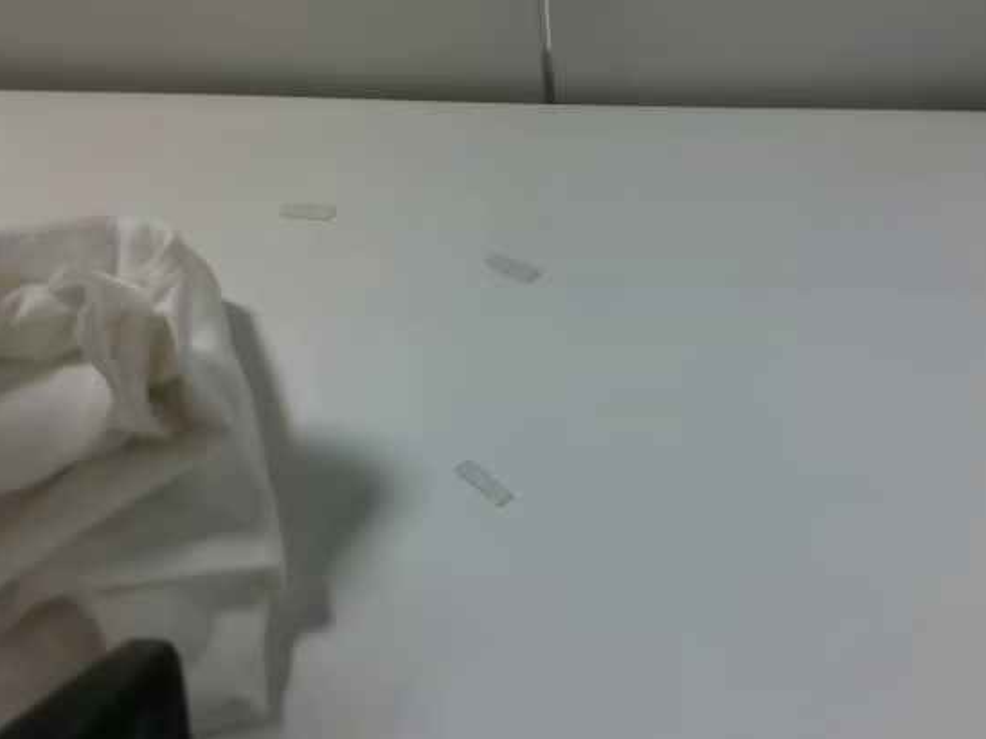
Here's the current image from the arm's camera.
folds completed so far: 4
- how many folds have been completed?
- 4 folds
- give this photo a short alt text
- crumpled cloth and three small strips on a table
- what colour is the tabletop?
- white, a bit greyish
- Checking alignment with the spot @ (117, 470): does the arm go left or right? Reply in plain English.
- To reach the spot @ (117, 470), the hand has to go left.
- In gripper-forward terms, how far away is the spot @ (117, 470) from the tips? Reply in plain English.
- In the pointing direction, the distance still to close between the jaws and the spot @ (117, 470) is 0.183m.
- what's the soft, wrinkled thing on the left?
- it's a bunched-up piece of fabric.
